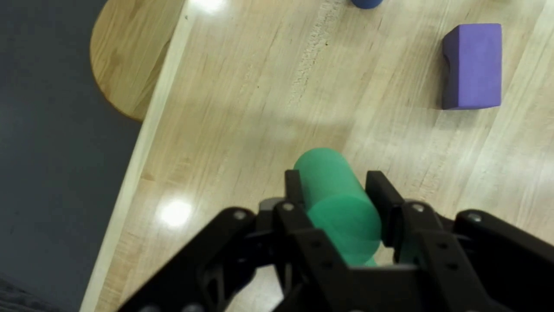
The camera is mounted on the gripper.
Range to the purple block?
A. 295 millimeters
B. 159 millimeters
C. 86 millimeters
A
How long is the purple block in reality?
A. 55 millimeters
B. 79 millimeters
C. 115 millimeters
B
